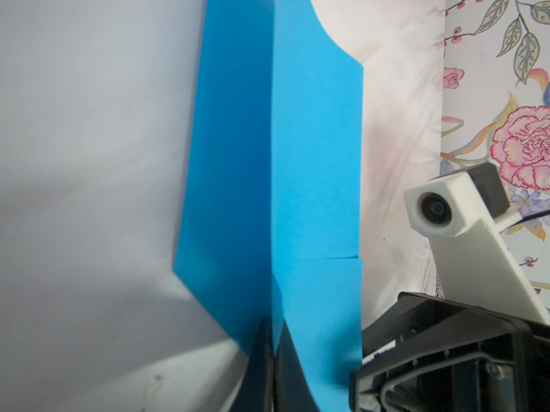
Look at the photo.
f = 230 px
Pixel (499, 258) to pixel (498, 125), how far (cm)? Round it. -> 55 centimeters.
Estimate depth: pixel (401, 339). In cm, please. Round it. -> 14 centimeters.
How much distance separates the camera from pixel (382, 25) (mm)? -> 192 millimeters.
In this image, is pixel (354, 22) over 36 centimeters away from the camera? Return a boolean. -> False
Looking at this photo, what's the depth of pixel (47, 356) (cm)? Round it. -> 5 centimeters.
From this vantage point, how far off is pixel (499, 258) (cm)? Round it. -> 13 centimeters.
